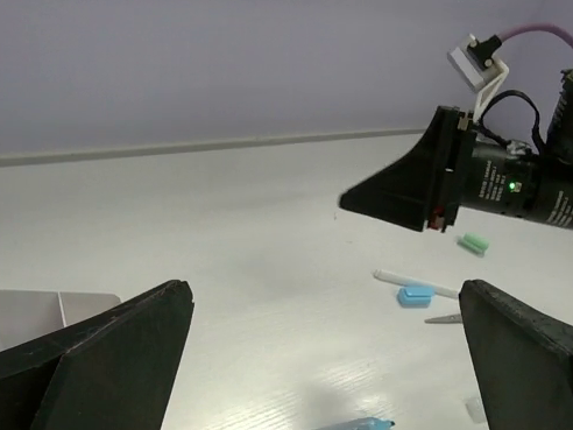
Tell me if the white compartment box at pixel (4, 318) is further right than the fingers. No.
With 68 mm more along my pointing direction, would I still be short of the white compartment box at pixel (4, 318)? Yes.
